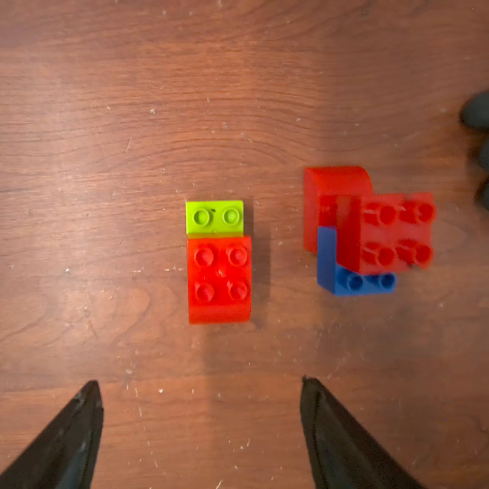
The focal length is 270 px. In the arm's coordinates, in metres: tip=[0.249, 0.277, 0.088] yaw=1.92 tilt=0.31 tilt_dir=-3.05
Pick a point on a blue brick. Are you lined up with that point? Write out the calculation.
Blue brick: at (344, 282)
Spot straight below the gripper: (198, 327)
Error right in the picture ≈ 0.073 m
Error up in the picture ≈ 0.025 m
Picture right, in the arm's axes = (cos(yaw), sin(yaw)) = (cos(1.92), sin(1.92)) = (-0.342, 0.940)
Picture up, in the arm's axes = (-sin(yaw), cos(yaw)) = (-0.940, -0.342)
Move = error right · picture right + error up · picture up = 0.073 · (-0.342, 0.940) + 0.025 · (-0.940, -0.342) = (-0.048, 0.060) m
New position = tip + move = (0.249, 0.277) + (-0.048, 0.060) = (0.201, 0.337) m
Distance to move = √((-0.048)² + 0.060²) = 0.077 m
Lined up (within 0.02 m)? 0.077 ≥ 0.02, so no
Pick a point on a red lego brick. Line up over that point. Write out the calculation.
Red lego brick: at (219, 257)
Spot straight below the gripper: (198, 327)
Error right in the picture ≈ 0.011 m
Error up in the picture ≈ 0.035 m
Picture right, in the arm's axes = (cos(yaw), sin(yaw)) = (cos(1.92), sin(1.92)) = (-0.342, 0.940)
Picture up, in the arm's axes = (-sin(yaw), cos(yaw)) = (-0.940, -0.342)
Move = error right · picture right + error up · picture up = 0.011 · (-0.342, 0.940) + 0.035 · (-0.940, -0.342) = (-0.037, -0.002) m
New position = tip + move = (0.249, 0.277) + (-0.037, -0.002) = (0.212, 0.275) m
Distance to move = √((-0.037)² + (-0.002)²) = 0.037 m
Already lined up (within 0.02 m)? 0.037 ≥ 0.02, so no
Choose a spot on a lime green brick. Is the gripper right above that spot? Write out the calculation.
Lime green brick: at (211, 218)
Spot straight below the gripper: (198, 327)
Error right in the picture ≈ 0.007 m
Error up in the picture ≈ 0.053 m
Picture right, in the arm's axes = (cos(yaw), sin(yaw)) = (cos(1.92), sin(1.92)) = (-0.342, 0.940)
Picture up, in the arm's axes = (-sin(yaw), cos(yaw)) = (-0.940, -0.342)
Move = error right · picture right + error up · picture up = 0.007 · (-0.342, 0.940) + 0.053 · (-0.940, -0.342) = (-0.052, -0.012) m
New position = tip + move = (0.249, 0.277) + (-0.052, -0.012) = (0.197, 0.265) m
Distance to move = √((-0.052)² + (-0.012)²) = 0.053 m
Lined up (within 0.02 m)? 0.053 ≥ 0.02, so no
